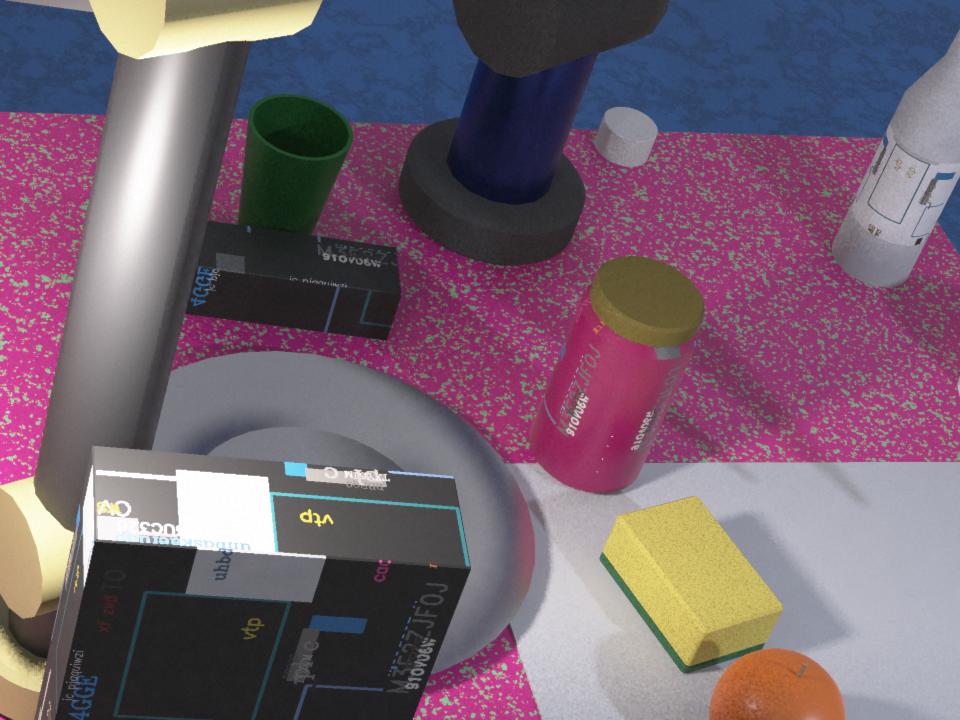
The sponge at pixel (690, 583) is it farther from camera than the cylinder at pixel (625, 136)? Return JSON.

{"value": false}

Tell me the distance from the viewpoint to the cup at pixel (283, 176). I need it in metres. Return JSON.

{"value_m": 1.40}

Please determine how far apart the jar at pixel (617, 374) and the sponge at pixel (690, 583) are. I need it in metres. Return JSON.

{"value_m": 0.13}

distance camera the jar at pixel (617, 374)
I need it in metres. Return JSON.

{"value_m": 1.29}

Please compute the straight-line distance between the cup at pixel (283, 176) and the cylinder at pixel (625, 136). I need it in metres. Return JSON.

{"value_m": 0.32}

